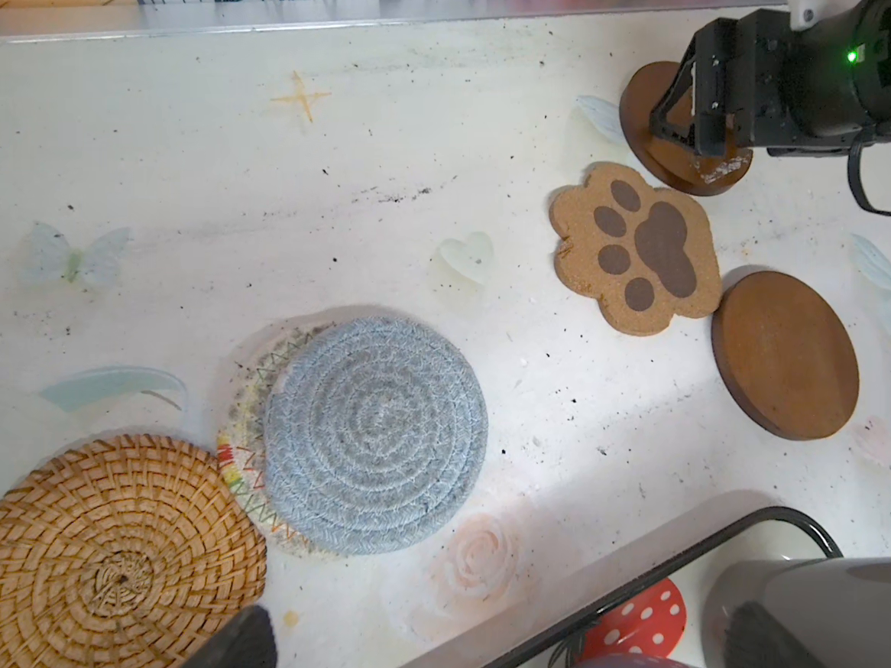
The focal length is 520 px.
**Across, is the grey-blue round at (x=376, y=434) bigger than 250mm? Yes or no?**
no

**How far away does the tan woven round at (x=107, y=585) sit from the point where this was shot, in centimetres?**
20.7cm

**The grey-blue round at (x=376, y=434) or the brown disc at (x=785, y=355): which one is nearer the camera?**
the grey-blue round

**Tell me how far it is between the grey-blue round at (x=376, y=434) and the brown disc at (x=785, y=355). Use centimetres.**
26.8cm

